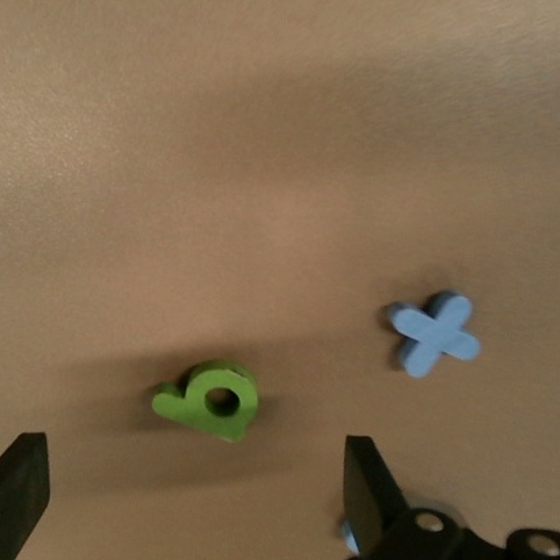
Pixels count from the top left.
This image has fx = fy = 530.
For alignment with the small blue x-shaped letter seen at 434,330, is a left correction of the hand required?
No.
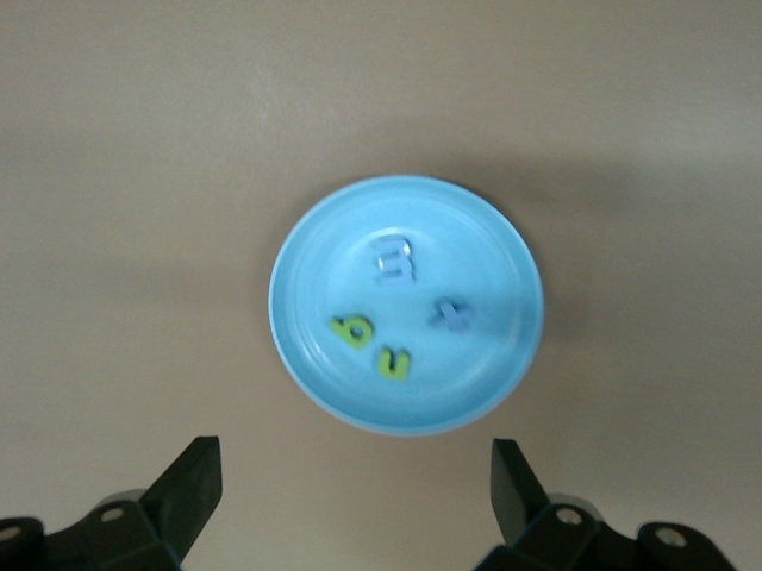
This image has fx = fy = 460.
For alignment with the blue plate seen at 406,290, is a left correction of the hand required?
No.
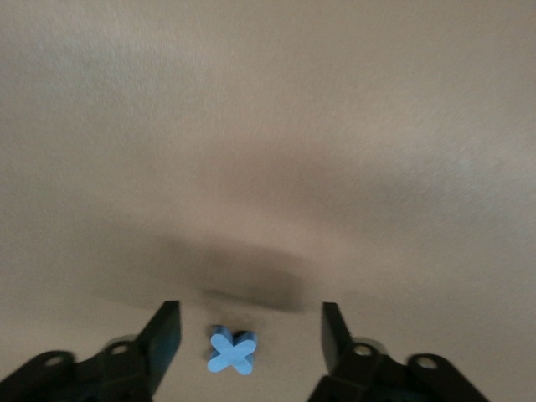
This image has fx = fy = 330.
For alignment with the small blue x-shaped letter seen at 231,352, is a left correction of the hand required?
Yes.
